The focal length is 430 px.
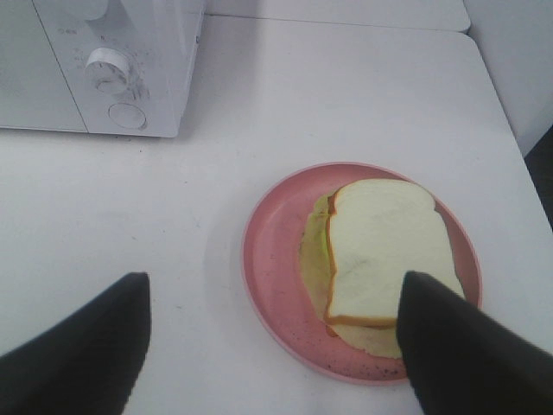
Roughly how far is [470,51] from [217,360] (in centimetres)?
52.5

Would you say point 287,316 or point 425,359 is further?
point 287,316

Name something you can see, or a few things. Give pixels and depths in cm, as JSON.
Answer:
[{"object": "sandwich", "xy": [380, 251], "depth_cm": 36.5}, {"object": "round pink plate", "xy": [276, 251], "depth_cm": 40.9}, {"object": "white wall panel", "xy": [518, 60], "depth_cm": 52.0}]

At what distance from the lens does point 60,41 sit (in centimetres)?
36.0

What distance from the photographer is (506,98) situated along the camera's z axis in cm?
54.3

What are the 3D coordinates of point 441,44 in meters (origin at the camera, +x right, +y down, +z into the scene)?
(0.230, -0.205, 0.609)

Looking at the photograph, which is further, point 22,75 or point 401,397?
point 22,75

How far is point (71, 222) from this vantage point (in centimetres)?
41.3

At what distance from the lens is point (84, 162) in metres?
0.45

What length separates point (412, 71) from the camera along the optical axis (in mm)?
572

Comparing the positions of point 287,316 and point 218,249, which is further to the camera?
point 218,249

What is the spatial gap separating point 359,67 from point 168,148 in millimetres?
273

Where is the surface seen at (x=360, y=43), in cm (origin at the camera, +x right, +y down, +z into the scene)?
(11.6, -20.3, 59.5)

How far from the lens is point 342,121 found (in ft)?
1.68

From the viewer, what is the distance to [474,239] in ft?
1.42

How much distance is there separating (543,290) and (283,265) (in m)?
0.24

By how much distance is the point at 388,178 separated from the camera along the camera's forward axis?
445mm

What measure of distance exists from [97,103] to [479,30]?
0.52 metres
